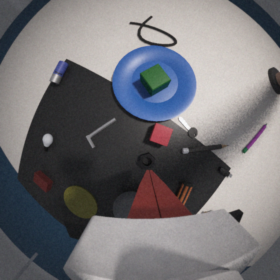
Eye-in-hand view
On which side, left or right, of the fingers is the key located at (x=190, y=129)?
right
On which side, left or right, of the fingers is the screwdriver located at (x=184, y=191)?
right
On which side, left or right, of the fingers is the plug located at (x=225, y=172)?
right
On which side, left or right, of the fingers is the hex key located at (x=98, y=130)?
left
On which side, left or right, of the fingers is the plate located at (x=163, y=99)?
right
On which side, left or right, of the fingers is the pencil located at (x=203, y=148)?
right
